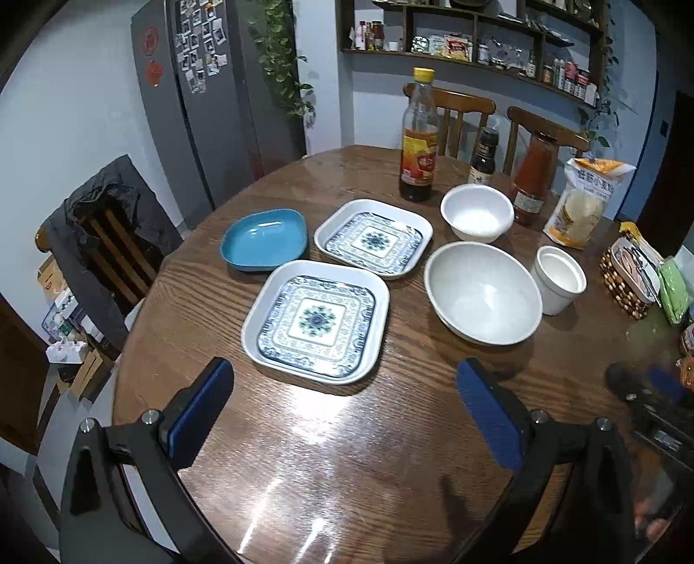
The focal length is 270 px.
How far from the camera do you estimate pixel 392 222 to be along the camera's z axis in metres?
0.412

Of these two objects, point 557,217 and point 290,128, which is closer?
point 557,217

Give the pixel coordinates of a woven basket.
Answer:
(629, 278)

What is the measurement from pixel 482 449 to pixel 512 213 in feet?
1.021

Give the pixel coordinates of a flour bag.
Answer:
(584, 202)

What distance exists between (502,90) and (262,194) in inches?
49.73

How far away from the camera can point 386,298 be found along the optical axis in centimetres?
29.4

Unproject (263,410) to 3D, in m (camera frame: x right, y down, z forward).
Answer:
(-0.083, 0.124, 0.230)

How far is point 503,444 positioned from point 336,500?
7.27 inches

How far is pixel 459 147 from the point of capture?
1167 millimetres

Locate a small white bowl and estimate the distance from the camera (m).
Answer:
(477, 211), 0.378 m

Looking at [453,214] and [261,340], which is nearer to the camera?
[261,340]

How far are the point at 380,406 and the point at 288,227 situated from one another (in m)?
0.293

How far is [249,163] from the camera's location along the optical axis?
3.633 feet

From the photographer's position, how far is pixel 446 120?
1022 mm

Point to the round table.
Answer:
[347, 456]

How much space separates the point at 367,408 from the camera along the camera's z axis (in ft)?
0.759

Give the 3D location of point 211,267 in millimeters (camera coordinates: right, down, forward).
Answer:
(-209, -25, 366)

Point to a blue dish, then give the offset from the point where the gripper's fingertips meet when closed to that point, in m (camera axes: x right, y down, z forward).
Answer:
(265, 239), offset (-0.128, -0.103, 0.264)

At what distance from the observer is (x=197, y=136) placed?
1063 millimetres

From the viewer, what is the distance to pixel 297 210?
17.78 inches

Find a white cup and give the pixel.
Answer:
[560,279]
